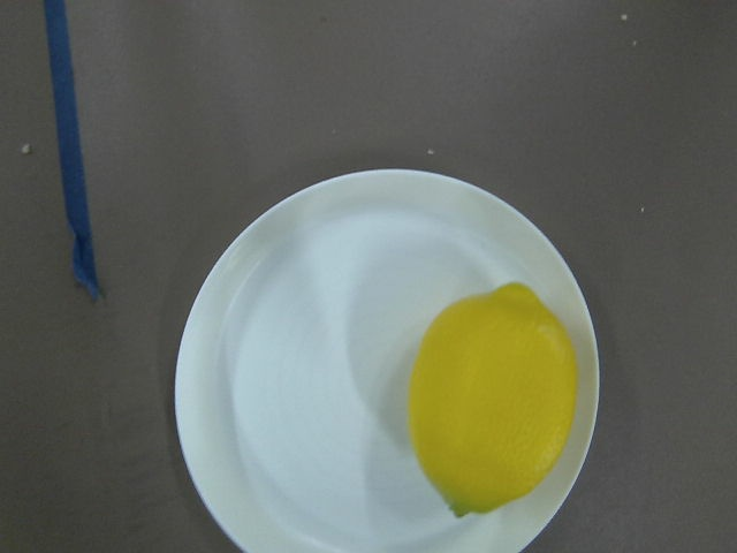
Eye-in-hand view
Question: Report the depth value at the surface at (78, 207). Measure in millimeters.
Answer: 240 millimeters.

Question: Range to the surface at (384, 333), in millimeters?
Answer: 245 millimeters.

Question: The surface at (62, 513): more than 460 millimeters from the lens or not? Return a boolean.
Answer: False

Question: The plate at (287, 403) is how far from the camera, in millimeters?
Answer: 241 millimeters.

